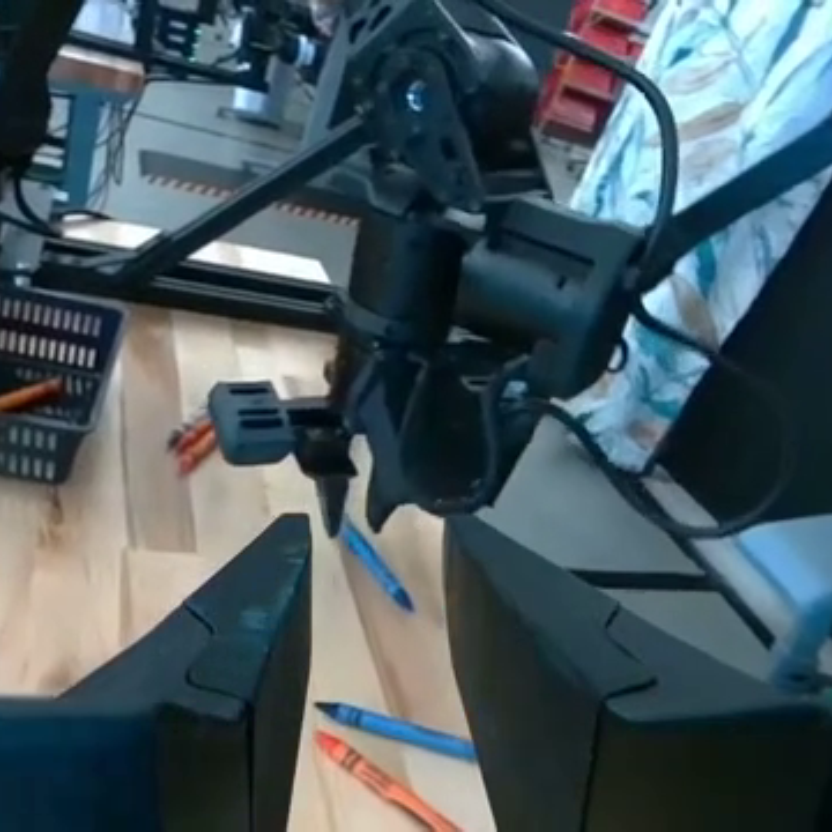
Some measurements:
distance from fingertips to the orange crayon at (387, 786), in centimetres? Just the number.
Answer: 27.1
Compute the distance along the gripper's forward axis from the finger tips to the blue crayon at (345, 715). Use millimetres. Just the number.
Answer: 194
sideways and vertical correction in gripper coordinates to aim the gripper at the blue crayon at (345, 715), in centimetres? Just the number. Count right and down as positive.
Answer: [0.3, 20.1]
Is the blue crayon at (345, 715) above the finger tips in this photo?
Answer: no
